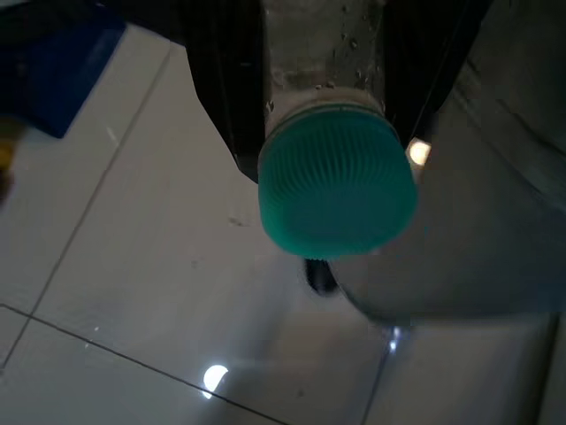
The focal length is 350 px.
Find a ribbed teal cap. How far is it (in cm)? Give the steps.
Pixel: (339, 190)
Opposite edges: (259, 194), (409, 170)
Apparent span = √((409 − 259)² + (194 − 170)²) = 152 px
Real span ≈ 2.9 cm
Distance = focal length × real span / apparent span = 350 × 2.9 / 152 = 6.7 cm
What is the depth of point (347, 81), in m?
0.071
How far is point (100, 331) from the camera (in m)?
0.562
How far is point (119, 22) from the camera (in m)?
0.646
